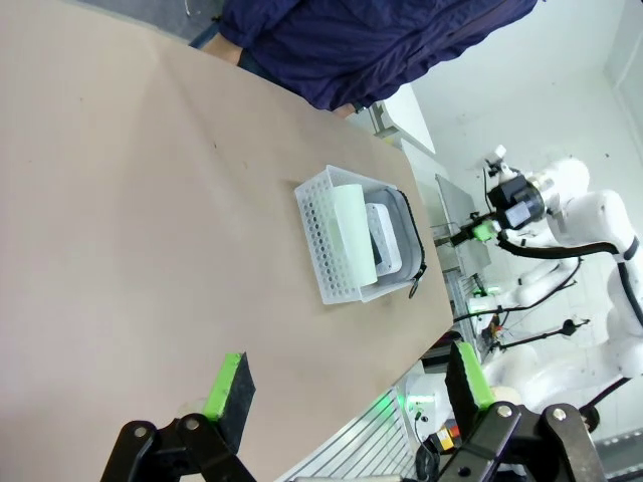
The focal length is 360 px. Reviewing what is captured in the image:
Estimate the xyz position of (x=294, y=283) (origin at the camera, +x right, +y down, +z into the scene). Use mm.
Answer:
(-38, 53, 517)

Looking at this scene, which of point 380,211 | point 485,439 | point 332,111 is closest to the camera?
point 485,439

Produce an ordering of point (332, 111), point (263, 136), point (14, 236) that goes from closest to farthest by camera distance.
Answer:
point (14, 236) < point (263, 136) < point (332, 111)

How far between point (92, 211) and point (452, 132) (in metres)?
3.49

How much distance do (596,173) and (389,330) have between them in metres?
2.98

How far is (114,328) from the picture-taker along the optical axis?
0.936 ft

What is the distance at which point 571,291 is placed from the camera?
8.598ft

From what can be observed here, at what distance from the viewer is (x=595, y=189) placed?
2.51 m

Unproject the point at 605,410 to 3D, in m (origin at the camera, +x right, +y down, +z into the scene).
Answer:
(2.555, 1.475, 2.322)

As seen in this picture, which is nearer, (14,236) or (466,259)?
(14,236)

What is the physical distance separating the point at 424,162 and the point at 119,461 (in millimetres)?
2074

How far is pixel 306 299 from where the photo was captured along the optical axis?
0.53 m

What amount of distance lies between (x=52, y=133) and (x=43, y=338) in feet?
0.63

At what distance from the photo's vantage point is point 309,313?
1.729ft

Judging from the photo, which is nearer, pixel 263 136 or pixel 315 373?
pixel 315 373

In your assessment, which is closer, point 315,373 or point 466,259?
point 315,373

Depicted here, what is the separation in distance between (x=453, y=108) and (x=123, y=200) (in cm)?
339.3

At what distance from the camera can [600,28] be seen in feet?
5.94

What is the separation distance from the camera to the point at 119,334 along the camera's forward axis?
0.29 m

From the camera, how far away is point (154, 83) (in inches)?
15.44

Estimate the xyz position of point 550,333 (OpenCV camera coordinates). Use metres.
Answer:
(1.768, 0.677, 2.386)

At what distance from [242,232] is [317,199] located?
0.472 ft

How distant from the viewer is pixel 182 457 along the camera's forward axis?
3.60 inches
